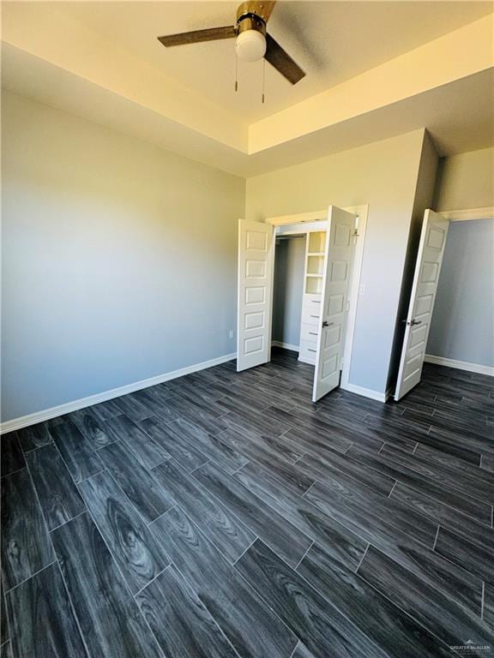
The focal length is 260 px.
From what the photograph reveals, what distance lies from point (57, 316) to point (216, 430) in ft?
6.34

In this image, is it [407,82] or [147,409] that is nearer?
[407,82]

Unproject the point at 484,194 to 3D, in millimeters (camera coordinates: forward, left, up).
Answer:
(3139, -2843, 1620)

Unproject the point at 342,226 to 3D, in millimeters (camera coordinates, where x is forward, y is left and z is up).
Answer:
(2887, -1055, 1130)

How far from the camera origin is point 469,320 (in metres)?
4.09

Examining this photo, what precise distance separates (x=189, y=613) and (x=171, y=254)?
10.5 feet

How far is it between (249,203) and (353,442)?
12.0 ft

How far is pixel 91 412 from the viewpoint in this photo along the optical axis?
2803 millimetres

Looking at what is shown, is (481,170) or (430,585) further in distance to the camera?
(481,170)

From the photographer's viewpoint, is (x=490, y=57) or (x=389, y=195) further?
(x=389, y=195)

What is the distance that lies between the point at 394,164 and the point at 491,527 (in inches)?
125

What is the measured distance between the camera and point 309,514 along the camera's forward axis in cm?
172

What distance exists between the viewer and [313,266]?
4309 millimetres

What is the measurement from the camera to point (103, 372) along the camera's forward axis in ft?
9.79

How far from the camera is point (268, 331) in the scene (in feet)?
14.0

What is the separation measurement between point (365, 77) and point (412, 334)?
2.51 metres

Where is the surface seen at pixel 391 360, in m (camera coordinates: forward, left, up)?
(3.11, -1.72, -0.37)

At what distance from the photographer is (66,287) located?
2596 millimetres

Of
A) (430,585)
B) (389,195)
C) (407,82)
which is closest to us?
(430,585)

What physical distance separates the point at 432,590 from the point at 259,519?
0.93 metres

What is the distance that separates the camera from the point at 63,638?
1112mm

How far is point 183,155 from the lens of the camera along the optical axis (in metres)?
3.26

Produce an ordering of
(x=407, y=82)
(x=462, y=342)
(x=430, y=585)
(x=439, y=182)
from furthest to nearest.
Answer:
(x=462, y=342), (x=439, y=182), (x=407, y=82), (x=430, y=585)
